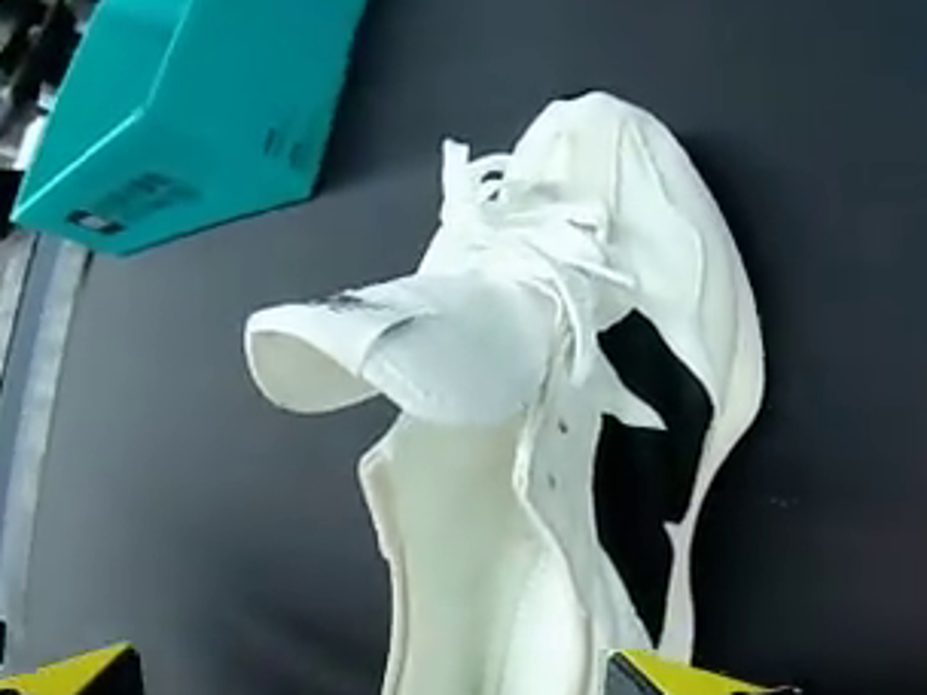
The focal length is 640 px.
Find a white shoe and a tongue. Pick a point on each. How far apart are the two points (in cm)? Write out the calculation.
White shoe: pixel (590, 230), depth ≈ 19.9 cm
Tongue: pixel (455, 345), depth ≈ 15.1 cm
Gap across the image ≈ 7.0 cm
Depth gap = 19.9 − 15.1 = 4.8 cm
Total distance = √(gap across the image² + depth gap²) = √(7.0² + 4.8²) = 8.5 cm
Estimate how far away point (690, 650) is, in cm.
20.9
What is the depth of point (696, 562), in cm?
22.2
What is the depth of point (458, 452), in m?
0.198
